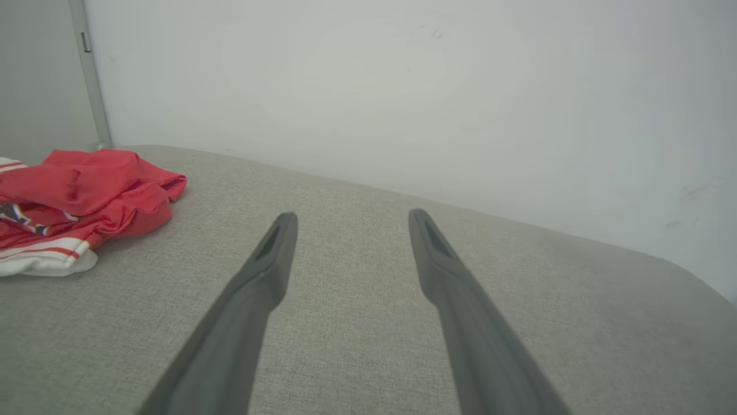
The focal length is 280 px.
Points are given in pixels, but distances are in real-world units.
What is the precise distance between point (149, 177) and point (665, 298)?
27.60 inches

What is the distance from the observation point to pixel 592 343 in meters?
0.281

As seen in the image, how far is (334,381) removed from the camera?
0.661 ft

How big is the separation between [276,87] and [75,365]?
516 millimetres

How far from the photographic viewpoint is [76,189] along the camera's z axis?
0.727ft

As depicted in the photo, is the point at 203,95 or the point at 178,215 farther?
the point at 203,95

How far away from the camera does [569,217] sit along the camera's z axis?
0.691 metres

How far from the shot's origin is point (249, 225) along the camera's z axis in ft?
1.034

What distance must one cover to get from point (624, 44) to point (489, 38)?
0.847 feet

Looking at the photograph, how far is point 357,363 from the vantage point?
0.707 feet

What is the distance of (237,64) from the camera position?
0.546 metres

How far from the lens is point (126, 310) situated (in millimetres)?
207

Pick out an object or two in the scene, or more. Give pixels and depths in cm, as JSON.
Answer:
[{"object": "garment", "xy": [86, 190], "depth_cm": 23.1}]

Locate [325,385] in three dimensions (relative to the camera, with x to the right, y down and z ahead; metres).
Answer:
(-0.031, 0.135, 0.198)

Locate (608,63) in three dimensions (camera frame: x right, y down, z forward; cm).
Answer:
(45.8, -25.5, 52.0)

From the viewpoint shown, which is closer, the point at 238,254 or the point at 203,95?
the point at 238,254

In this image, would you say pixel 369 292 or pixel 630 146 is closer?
pixel 369 292

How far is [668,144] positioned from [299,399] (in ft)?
2.811
